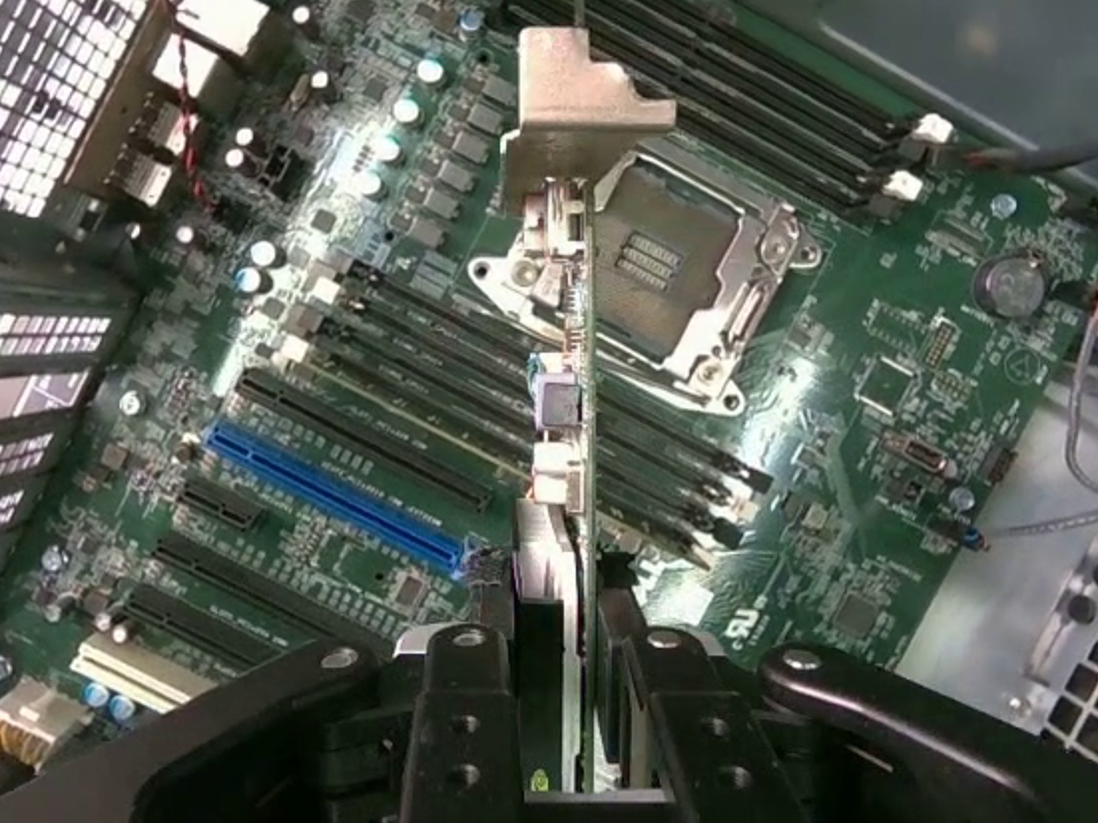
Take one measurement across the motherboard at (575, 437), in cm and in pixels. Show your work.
Actual size ≈ 29.7 cm
Edges: (132, 232), (929, 602)
Size in pixels = √((929 - 132)² + (602 - 232)²) = 879 px
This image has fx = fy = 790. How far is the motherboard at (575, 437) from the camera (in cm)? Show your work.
Distance = focal length × actual size / size in pixels = 790 × 29.7 / 879 = 26.7 cm
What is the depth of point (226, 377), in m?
0.260
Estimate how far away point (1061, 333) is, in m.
0.267
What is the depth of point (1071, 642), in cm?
28.3
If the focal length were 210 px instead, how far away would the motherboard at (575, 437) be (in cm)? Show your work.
Distance = focal length × actual size / size in pixels = 210 × 29.7 / 879 = 7.1 cm
